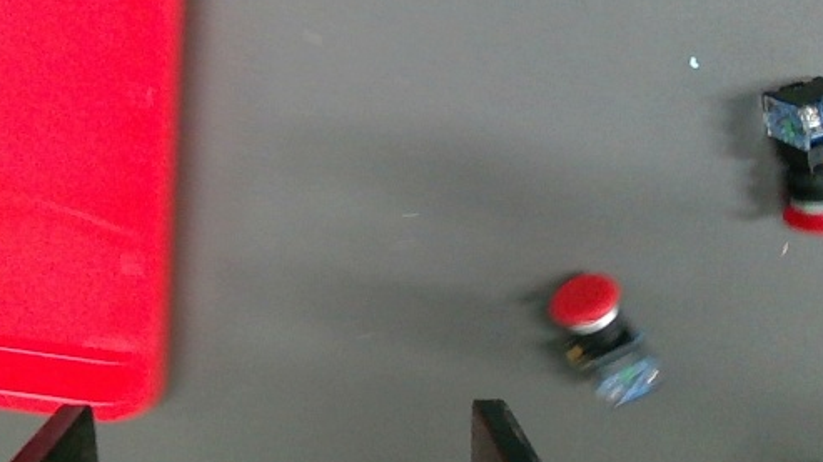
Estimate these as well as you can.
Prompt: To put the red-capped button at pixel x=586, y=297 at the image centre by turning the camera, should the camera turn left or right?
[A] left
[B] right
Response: B

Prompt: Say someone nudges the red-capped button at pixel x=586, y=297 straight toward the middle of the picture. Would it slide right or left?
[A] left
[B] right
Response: A

